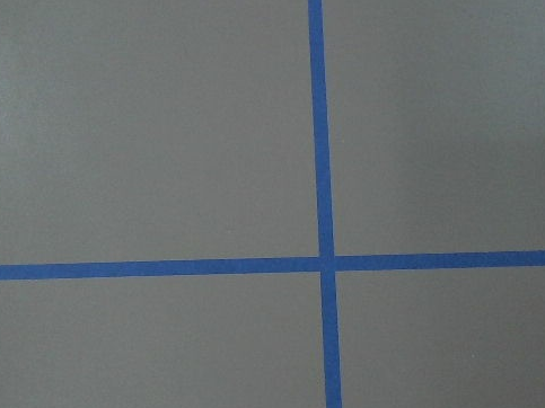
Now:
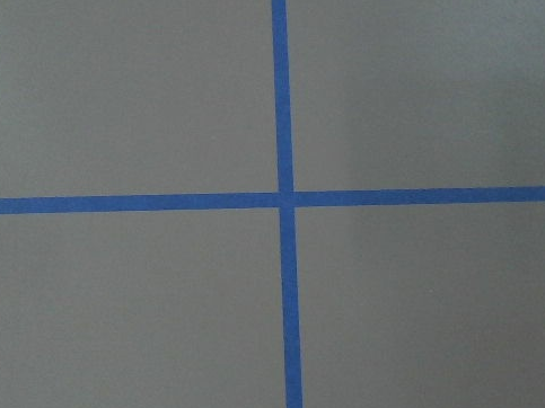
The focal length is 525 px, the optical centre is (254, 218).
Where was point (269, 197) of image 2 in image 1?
[310, 262]
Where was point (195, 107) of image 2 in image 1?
[240, 175]
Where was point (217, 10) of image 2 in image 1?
[261, 82]
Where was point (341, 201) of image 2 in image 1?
[382, 265]
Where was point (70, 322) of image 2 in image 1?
[124, 381]
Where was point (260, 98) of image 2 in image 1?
[302, 165]
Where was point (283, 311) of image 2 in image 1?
[325, 374]
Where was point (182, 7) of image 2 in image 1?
[228, 80]
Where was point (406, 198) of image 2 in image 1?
[447, 262]
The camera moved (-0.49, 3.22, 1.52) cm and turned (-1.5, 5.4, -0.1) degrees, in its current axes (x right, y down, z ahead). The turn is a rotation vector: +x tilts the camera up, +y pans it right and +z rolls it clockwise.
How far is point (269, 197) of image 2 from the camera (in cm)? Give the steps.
Match in image 1: (310, 262)
Lens distortion: small
Without the rotation = (310, 262) rotated by (1.5, -5.4, 0.1) degrees = (260, 248)
Parallax in y = 248 - 197 = 51 px
Pixels from centre = 248 - 218 = 30 px
Depth = (focal length * move down - pixels from centre * move ahead) / parallax = (525 * 3.22 - 30 * 1.52) / 51 = (1690.5 - 45.6) / 51 = 1644.9 / 51 = 32.3 cm
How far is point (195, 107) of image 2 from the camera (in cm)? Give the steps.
Match in image 1: (240, 175)
Lens distortion: small
Without the rotation = (240, 175) rotated by (1.5, -5.4, 0.1) degrees = (190, 161)
Parallax in y = 161 - 107 = 54 px
Pixels from centre = 161 - 218 = -57 px
Depth = (focal length * move down - pixels from centre * move ahead) / parallax = (525 * 3.22 - (-57) * 1.52) / 54 = (1690.5 - (-86.64)) / 54 = 1777.14 / 54 = 32.9 cm
